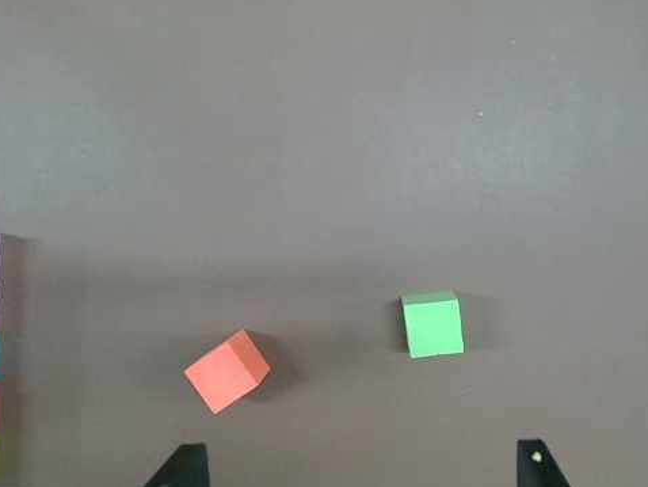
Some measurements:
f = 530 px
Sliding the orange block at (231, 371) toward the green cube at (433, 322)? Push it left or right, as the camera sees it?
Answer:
Right
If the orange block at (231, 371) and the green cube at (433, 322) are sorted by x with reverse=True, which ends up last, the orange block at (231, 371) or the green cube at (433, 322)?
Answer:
The orange block
